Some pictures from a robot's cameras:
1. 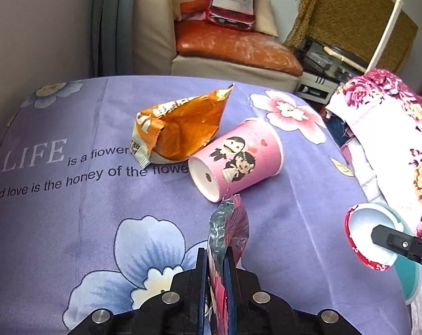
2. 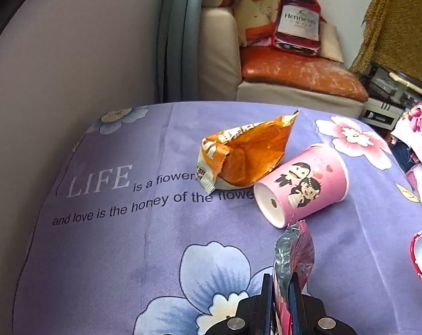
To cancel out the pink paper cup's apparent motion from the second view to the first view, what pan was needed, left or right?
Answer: Left.
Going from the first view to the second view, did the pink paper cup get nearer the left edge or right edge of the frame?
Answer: Right edge.
